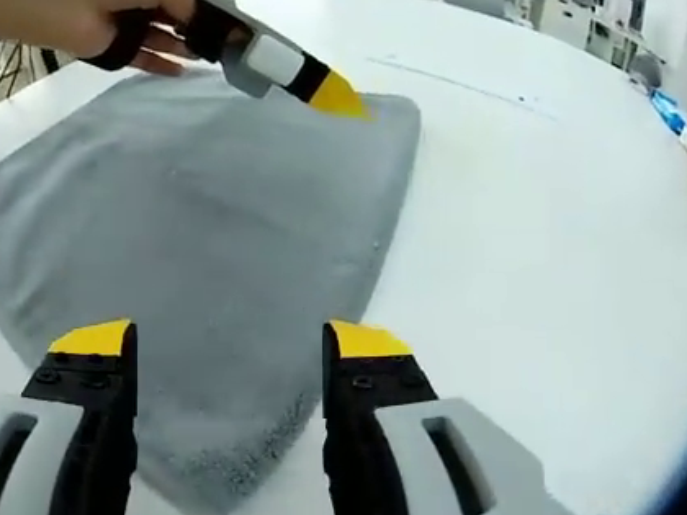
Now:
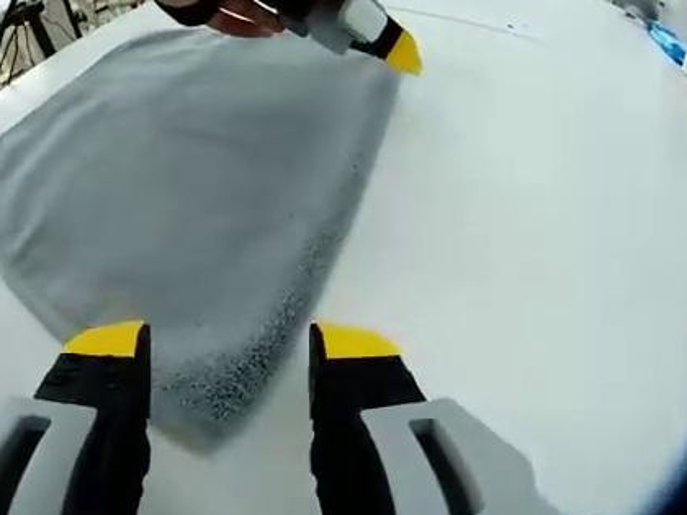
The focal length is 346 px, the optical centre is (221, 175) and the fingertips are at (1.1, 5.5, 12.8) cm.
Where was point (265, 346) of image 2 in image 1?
[276, 439]
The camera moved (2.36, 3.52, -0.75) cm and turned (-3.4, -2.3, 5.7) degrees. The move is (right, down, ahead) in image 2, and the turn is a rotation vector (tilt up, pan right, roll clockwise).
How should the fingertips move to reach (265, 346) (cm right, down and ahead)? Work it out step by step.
Match in image 1: (276, 439)
Lens distortion: too large to triangulate
Depth ≈ 13.7 cm
Right of the camera ≈ 1.9 cm
Down from the camera ≈ 7.5 cm
Offset = (right, down, depth) − fingertips = (1.9, 7.5, 13.7) − (1.1, 5.5, 12.8) = (0.8, 2.0, 0.9) cm
Is that point where the fingertips would close? no
